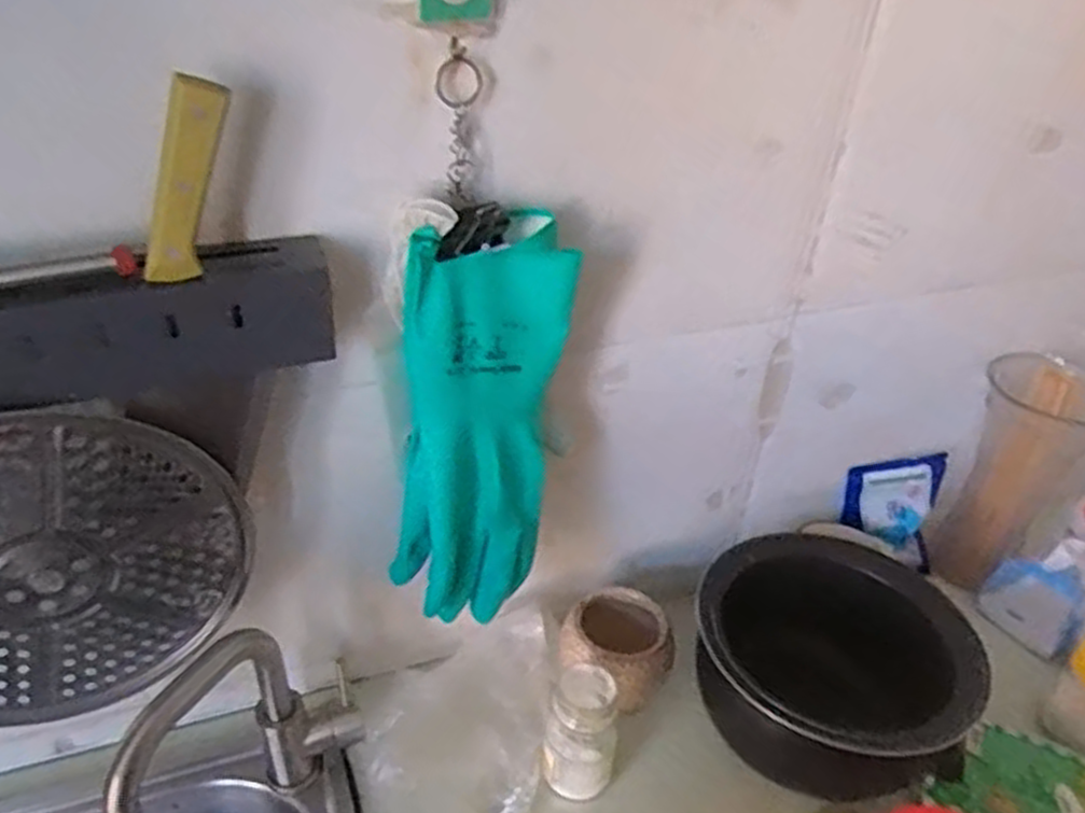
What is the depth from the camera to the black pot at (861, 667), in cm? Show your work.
Edge pixels: (696, 665), (991, 667)
True size across the line of sight ~ 26.5 cm
Size in pixels = sqrt((991 - 696)**2 + (667 - 665)**2) = 295 px
Focal length ~ 840 px
Distance from the camera = focal length * true size / size in pixels = 840 * 26.5 / 295 = 75.5 cm
